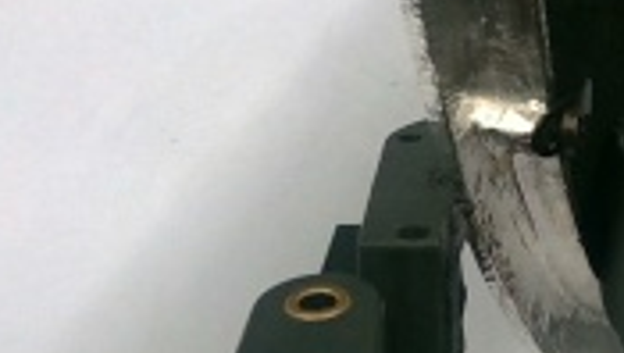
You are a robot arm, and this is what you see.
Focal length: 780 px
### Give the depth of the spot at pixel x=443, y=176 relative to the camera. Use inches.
3.7 in.

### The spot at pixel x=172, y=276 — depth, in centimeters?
19.0 cm.

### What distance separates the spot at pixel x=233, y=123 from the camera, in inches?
8.8 in.

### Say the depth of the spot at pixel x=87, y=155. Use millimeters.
221 mm.

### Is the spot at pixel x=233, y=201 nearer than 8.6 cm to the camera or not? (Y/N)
N.

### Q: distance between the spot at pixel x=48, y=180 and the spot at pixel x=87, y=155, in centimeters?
1.1 cm.

